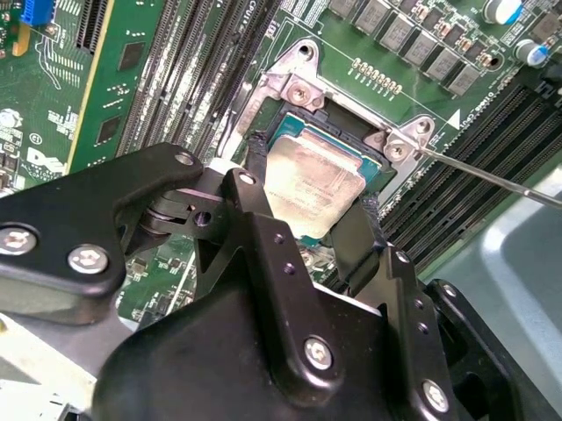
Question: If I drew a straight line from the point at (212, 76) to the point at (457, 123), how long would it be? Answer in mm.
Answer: about 99 mm

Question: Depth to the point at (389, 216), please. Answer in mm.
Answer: about 165 mm

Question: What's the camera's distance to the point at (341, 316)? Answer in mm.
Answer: about 84 mm

